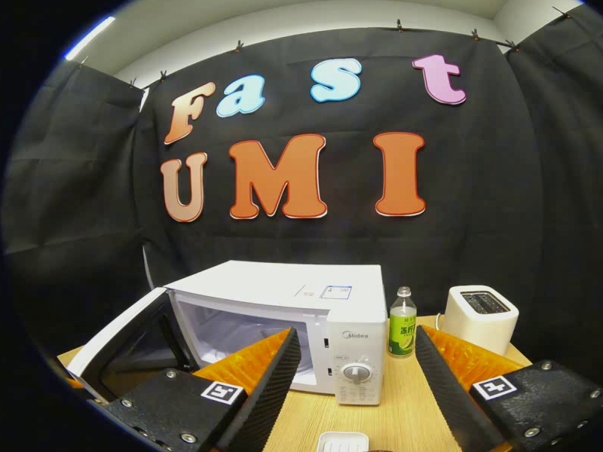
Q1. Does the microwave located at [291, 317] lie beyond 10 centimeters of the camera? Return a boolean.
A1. true

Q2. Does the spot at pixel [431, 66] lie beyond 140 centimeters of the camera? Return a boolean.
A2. false

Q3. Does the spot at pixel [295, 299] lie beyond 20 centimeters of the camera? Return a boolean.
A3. true

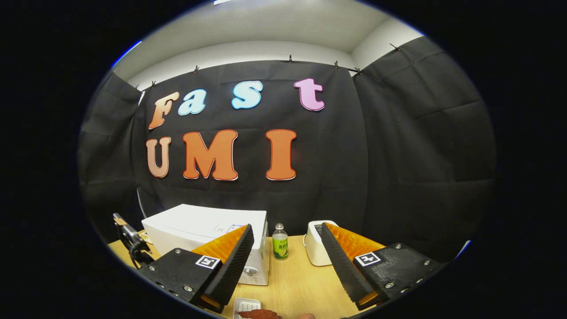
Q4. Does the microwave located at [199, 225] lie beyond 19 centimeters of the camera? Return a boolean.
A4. true

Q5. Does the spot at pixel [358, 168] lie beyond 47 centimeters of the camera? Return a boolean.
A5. true

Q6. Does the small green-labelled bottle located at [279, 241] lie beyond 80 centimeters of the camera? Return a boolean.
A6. false

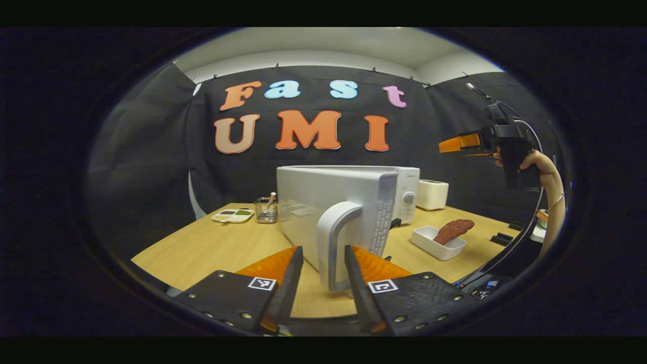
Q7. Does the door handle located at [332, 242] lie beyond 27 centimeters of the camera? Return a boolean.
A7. false

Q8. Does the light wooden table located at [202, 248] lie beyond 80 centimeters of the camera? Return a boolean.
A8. false

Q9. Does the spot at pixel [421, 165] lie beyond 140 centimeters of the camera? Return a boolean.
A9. false

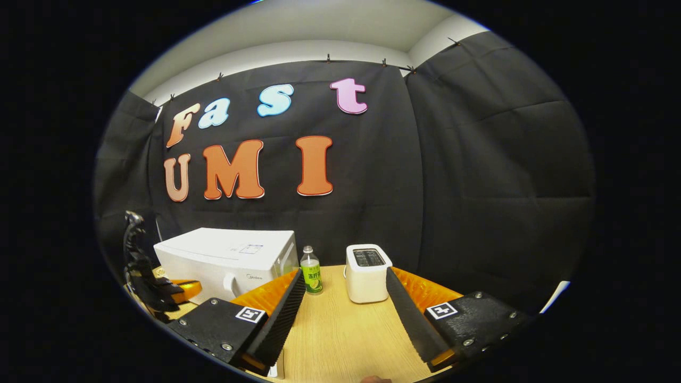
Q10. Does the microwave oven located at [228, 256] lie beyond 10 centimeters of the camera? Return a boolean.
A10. true

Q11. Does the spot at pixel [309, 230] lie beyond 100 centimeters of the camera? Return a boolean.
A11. false

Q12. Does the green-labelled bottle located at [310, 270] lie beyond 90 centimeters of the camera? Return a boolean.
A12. false

